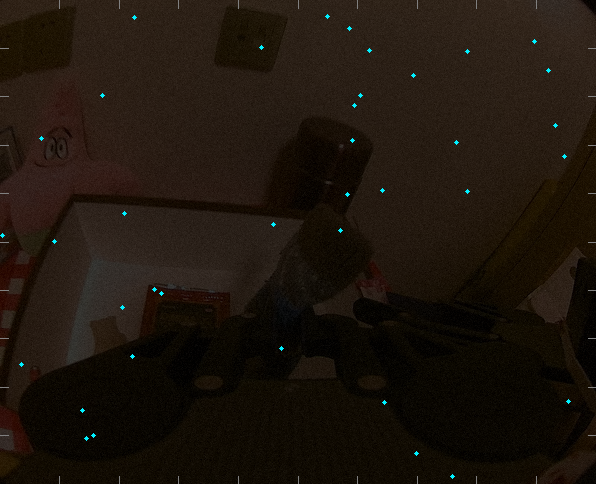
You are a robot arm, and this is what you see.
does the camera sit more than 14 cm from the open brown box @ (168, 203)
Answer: Yes
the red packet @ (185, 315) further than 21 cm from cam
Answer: Yes
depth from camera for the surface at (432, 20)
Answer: 33.5 cm.
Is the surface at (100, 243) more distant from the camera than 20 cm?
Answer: Yes
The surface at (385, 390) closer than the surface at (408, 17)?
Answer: Yes
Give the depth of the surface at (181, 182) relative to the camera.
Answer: Roughly 43.6 cm.
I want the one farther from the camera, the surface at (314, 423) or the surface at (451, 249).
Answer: The surface at (451, 249) is more distant.
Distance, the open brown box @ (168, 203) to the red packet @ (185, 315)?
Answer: It comes to 13.5 cm.
